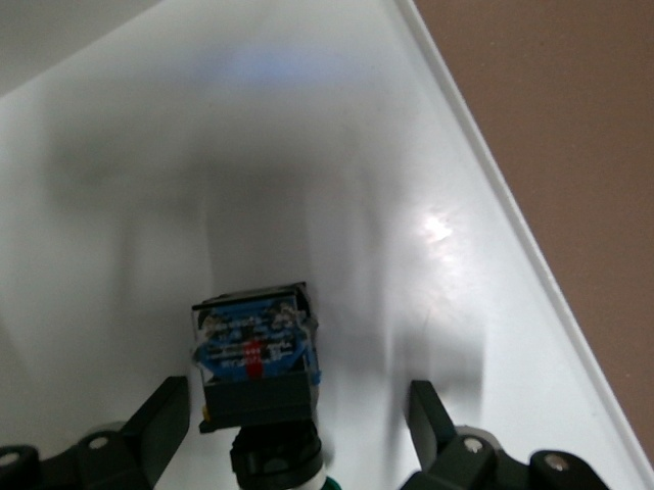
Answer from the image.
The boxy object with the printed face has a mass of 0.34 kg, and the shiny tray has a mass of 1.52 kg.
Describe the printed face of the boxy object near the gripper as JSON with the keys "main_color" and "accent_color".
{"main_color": "blue", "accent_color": "red"}

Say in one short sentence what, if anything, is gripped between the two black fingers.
The gripper does not appear to be holding anything.

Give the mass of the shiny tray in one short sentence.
The shiny tray has a mass of 1.52 kg.

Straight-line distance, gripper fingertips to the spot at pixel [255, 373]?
50 mm

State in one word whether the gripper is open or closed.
Open

